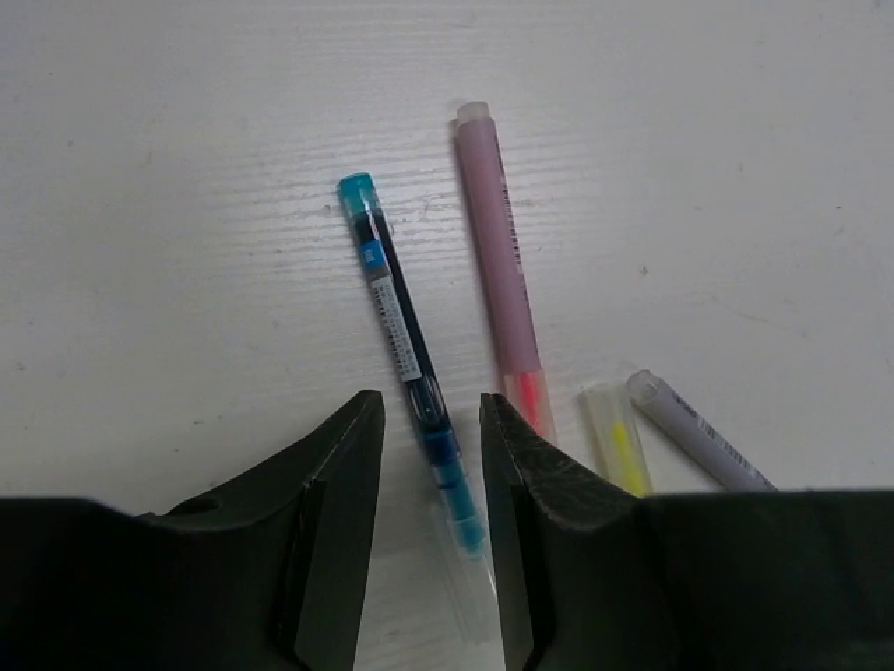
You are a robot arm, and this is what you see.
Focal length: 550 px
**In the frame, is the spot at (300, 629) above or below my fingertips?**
below

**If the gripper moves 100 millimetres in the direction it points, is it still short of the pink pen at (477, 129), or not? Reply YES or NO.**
NO

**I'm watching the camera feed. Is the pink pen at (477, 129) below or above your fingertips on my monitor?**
above

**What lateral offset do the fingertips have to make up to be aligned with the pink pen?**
14 millimetres to the right

